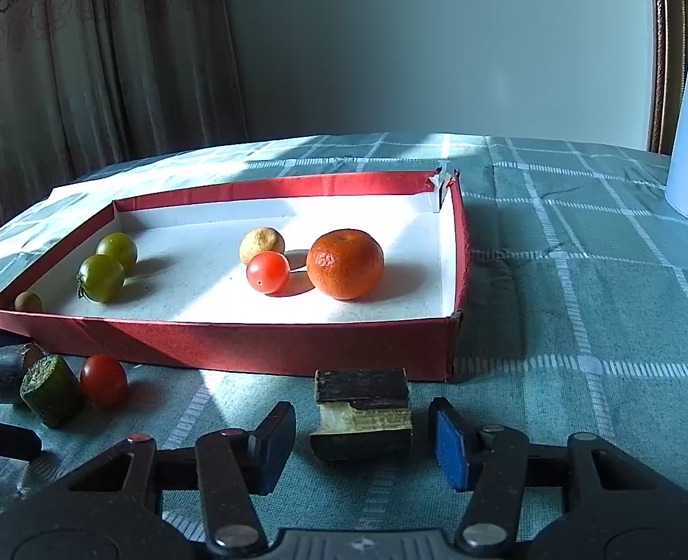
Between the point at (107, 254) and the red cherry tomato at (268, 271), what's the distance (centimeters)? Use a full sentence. The actual distance between the point at (107, 254) and the red cherry tomato at (268, 271) is close to 13.9 centimeters.
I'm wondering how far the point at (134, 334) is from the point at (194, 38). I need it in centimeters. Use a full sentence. As the crow flies, the point at (194, 38) to the point at (134, 334) is 124.8 centimeters.
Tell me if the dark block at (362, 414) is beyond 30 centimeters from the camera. No.
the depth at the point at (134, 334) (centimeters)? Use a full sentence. From where the picture was taken, the point at (134, 334) is about 19.5 centimeters away.
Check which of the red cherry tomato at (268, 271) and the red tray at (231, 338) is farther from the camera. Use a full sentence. Comparing the red cherry tomato at (268, 271) with the red tray at (231, 338), the object at greater depth is the red cherry tomato.
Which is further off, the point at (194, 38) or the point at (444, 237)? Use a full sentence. Between the point at (194, 38) and the point at (444, 237), the object deeper in the scene is the point at (194, 38).
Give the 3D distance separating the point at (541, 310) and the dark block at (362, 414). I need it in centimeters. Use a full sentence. The real-world distance between the point at (541, 310) and the dark block at (362, 414) is approximately 13.6 centimeters.
